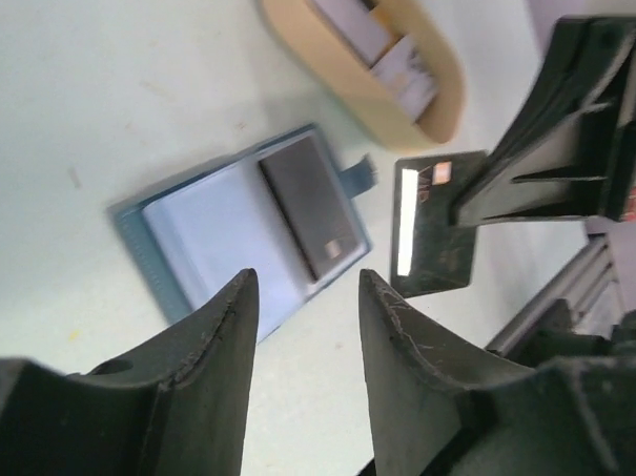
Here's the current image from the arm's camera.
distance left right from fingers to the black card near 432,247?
right: 69 mm
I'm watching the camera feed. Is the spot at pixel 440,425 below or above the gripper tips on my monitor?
below
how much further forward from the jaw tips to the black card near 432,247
70 mm
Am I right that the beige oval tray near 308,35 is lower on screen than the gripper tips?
no
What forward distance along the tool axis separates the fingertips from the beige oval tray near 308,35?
200 mm
